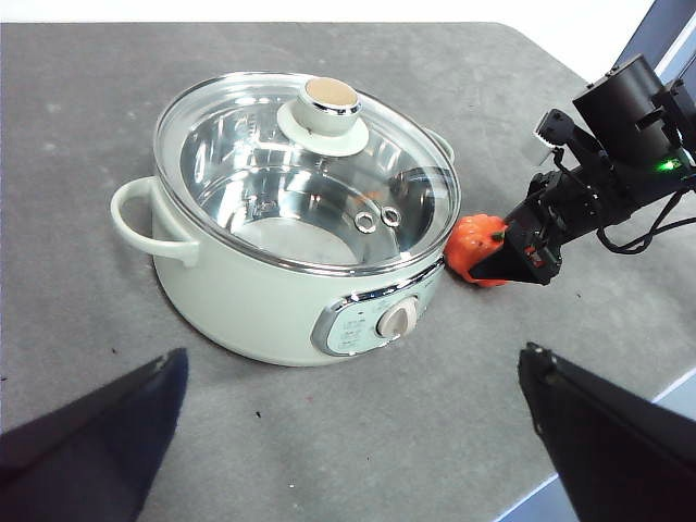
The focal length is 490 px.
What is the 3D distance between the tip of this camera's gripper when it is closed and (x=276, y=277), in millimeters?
190

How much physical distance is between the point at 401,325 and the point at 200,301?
0.149 meters

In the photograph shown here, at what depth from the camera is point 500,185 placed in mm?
685

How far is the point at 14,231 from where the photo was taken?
17.15 inches

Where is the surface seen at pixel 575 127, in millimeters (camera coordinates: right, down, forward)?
(180, -110, 407)

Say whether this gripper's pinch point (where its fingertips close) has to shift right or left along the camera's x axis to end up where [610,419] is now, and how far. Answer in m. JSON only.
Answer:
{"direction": "right", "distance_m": 0.049}

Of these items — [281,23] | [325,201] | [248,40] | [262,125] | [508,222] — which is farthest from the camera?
[281,23]

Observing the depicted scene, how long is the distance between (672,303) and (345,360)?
1.422 feet

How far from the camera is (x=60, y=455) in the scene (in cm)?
8.2

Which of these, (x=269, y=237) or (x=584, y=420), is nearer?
(x=584, y=420)

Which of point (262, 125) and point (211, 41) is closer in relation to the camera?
point (262, 125)

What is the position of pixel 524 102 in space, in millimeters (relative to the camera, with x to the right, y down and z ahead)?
(300, -283, 881)

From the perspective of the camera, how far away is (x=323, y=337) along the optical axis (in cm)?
35.0

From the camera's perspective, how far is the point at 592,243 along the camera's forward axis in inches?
25.52

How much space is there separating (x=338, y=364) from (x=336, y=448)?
73mm

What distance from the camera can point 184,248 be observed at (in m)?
0.323

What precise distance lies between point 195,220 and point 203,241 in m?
0.015

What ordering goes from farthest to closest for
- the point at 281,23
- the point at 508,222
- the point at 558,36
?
the point at 558,36 > the point at 281,23 > the point at 508,222

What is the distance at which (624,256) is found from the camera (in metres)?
0.648

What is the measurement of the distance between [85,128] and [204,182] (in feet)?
0.732

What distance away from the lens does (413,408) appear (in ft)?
1.384

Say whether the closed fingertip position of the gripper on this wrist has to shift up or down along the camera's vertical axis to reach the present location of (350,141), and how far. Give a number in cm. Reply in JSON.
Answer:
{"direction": "up", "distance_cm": 11.5}

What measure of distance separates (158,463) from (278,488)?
263 mm

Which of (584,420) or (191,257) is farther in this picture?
(191,257)

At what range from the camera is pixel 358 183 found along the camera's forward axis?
486mm

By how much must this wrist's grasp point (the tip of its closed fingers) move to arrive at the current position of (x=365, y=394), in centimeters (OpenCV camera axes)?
(0.9, 8.6, 28.6)

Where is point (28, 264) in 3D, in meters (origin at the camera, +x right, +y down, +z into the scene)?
(-0.275, 0.003, 0.417)
